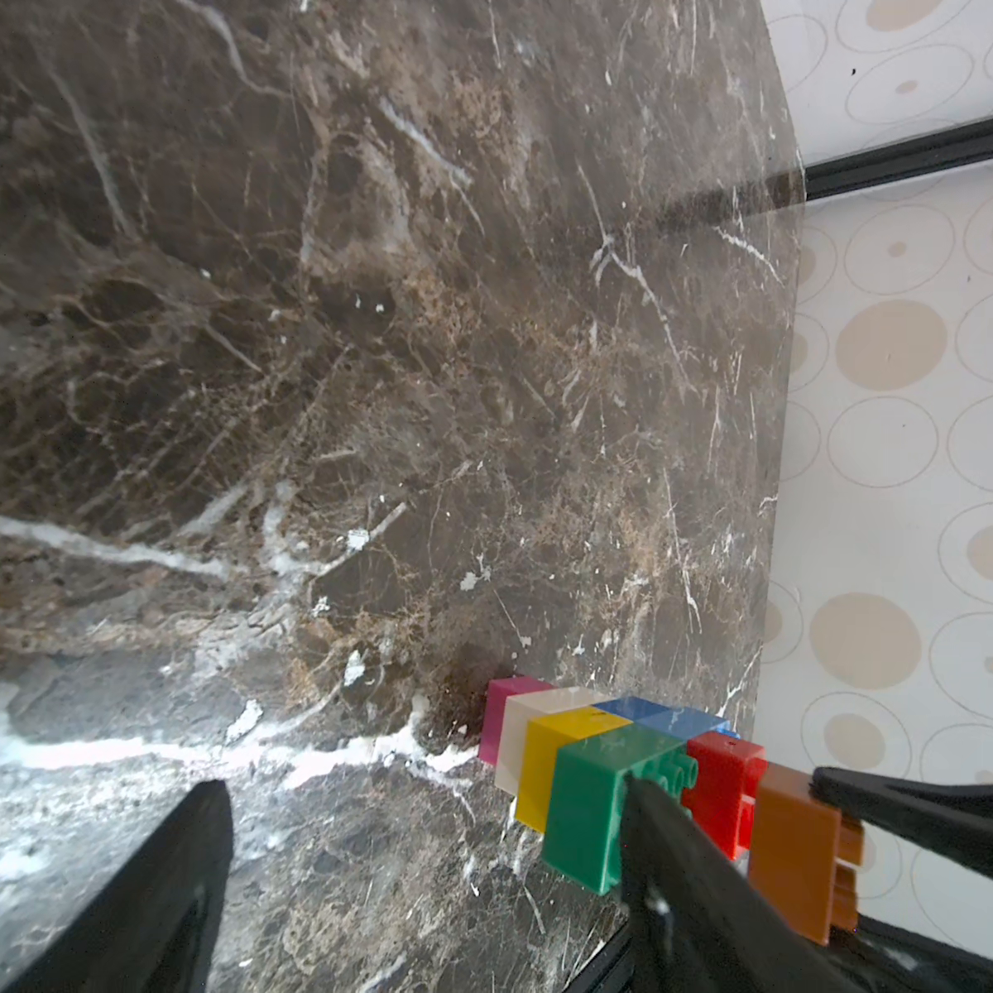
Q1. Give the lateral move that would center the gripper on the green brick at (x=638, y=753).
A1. For the green brick at (x=638, y=753): 6.7 centimeters right.

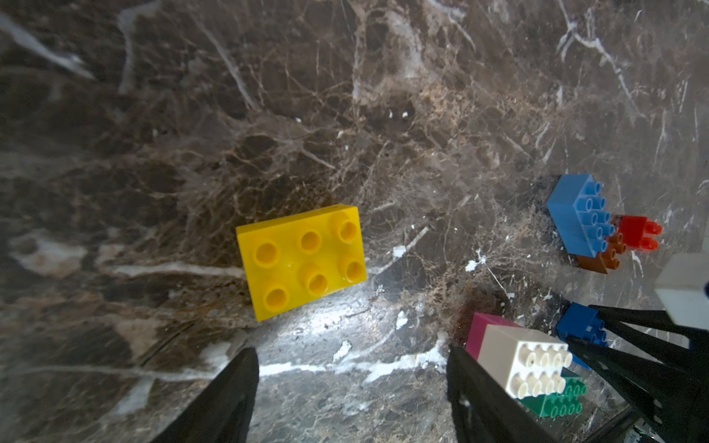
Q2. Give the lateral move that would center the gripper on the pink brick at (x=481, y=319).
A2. For the pink brick at (x=481, y=319): 8.7 centimeters right.

